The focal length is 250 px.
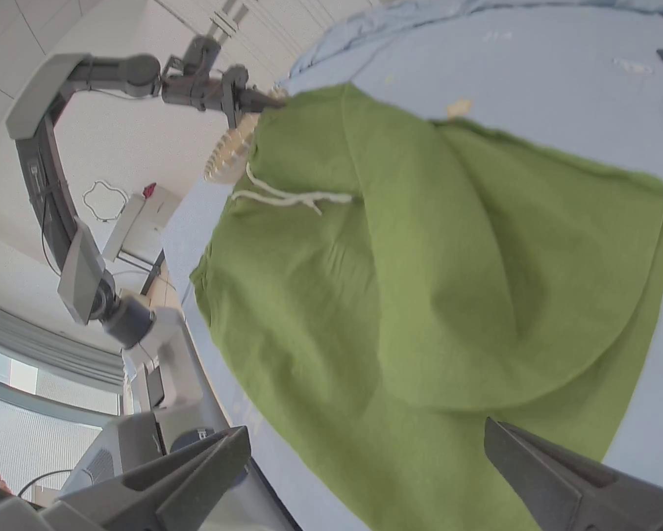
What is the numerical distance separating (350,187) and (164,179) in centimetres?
323.8

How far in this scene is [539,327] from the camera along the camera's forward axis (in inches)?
4.26

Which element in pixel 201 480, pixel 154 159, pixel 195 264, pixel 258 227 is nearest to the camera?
pixel 201 480

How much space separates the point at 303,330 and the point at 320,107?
0.943ft

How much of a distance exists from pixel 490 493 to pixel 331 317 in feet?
0.506

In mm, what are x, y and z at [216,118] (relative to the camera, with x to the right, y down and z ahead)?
(-1203, -1532, 2401)

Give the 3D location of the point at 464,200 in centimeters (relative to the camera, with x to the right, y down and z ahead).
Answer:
(7.1, -3.8, 12.8)

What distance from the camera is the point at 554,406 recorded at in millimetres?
84

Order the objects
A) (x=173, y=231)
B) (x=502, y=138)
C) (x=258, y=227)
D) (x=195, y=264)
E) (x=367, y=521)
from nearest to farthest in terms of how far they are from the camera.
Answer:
1. (x=367, y=521)
2. (x=502, y=138)
3. (x=258, y=227)
4. (x=195, y=264)
5. (x=173, y=231)

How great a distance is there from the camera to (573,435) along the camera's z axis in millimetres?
72

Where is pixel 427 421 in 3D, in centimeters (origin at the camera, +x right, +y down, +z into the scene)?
(5.5, 8.9, 12.3)

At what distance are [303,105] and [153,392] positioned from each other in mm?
468

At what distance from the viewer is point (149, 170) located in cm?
251.5

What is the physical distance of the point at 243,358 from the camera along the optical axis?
0.224 meters

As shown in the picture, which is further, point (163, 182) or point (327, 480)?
point (163, 182)

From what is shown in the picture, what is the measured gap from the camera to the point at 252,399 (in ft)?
0.630

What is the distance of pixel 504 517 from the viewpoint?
7.0 cm

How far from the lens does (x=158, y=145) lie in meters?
2.367

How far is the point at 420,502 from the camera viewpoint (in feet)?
0.327

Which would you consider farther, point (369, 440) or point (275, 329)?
point (275, 329)

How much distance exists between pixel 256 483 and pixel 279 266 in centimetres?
20.3

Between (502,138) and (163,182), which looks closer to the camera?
(502,138)

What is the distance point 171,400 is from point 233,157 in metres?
0.411
